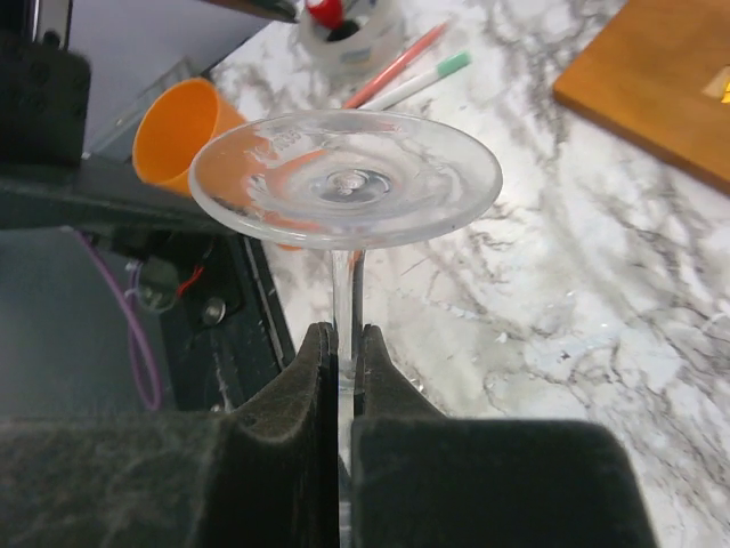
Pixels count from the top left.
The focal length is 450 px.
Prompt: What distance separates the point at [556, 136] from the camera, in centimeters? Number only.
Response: 37.2

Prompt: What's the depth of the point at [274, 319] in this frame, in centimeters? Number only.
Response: 44.4

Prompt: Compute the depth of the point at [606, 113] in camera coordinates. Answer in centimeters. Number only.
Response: 33.9

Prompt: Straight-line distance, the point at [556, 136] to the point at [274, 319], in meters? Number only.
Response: 0.305

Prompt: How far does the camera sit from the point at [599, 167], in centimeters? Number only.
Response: 35.1

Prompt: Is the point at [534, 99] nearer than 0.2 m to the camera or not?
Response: no

